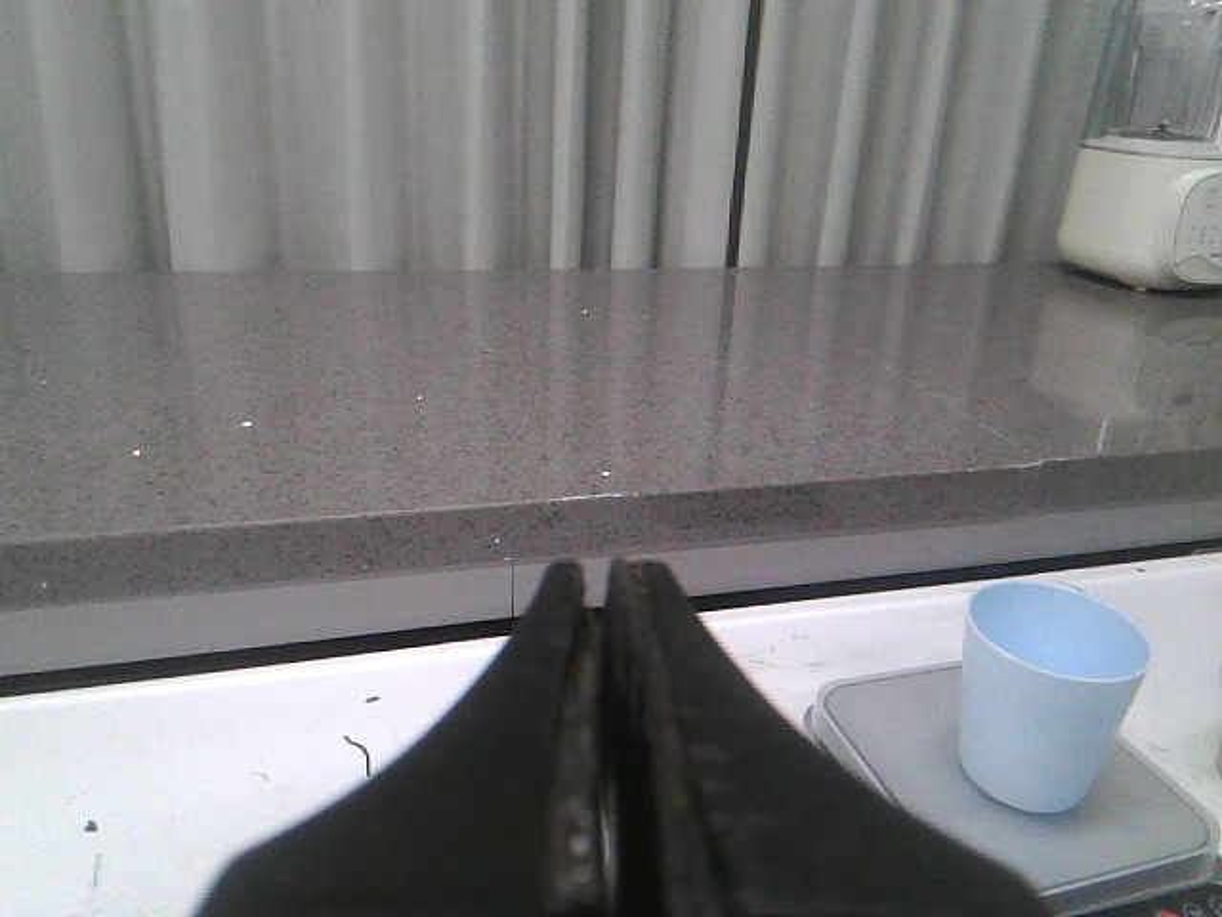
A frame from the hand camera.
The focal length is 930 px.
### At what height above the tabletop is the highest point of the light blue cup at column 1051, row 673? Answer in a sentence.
Measured up from the tabletop, the highest point of the light blue cup at column 1051, row 673 is at 123 mm.

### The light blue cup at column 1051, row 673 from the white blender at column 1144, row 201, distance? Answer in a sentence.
A straight line from the light blue cup at column 1051, row 673 to the white blender at column 1144, row 201 would be 944 mm long.

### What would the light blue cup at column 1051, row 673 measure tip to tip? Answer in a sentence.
Based on the photo, the length of the light blue cup at column 1051, row 673 is estimated at 103 mm.

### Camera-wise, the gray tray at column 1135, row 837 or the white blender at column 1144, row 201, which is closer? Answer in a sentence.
Of the two, the gray tray at column 1135, row 837 and the white blender at column 1144, row 201, the one nearest the camera is the gray tray.

